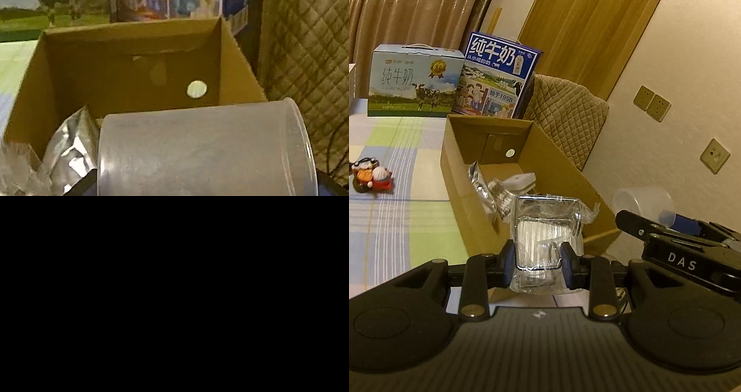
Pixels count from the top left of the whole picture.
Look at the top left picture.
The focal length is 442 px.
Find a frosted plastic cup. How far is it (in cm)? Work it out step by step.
Position in the image: (203, 167)
Edges: (97, 183), (314, 164)
Size in the image = sqrt((314 - 97)**2 + (183 - 164)**2) = 218 px
Actual size ~ 6.4 cm
Distance from the camera = focal length * actual size / size in the image = 442 * 6.4 / 218 = 13.0 cm
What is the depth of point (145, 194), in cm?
12.0
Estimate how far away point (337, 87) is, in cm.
84.7
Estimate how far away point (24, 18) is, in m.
0.700
